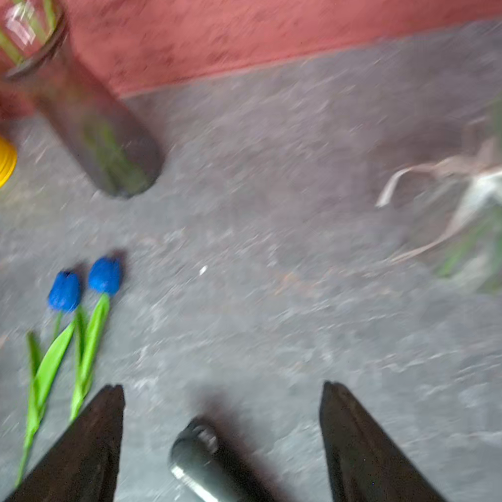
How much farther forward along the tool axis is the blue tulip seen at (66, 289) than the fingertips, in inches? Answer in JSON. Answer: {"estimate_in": 9.8}
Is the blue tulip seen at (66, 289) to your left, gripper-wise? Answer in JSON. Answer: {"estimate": true}
